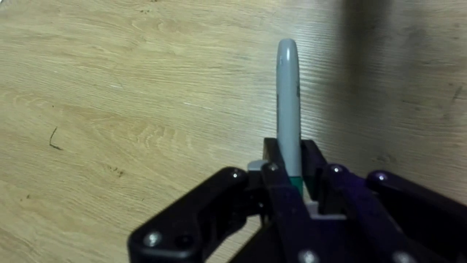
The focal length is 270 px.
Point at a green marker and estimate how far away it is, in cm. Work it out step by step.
Location: (288, 91)
Edges: (276, 108), (300, 108)
Size in pixels = 300 - 276 = 24 px
True size ≈ 1.4 cm
Distance = focal length × true size / size in pixels = 270 × 1.4 / 24 = 15.8 cm
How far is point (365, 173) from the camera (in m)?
0.274
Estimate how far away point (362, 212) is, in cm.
9.0
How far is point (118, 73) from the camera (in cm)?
38.9
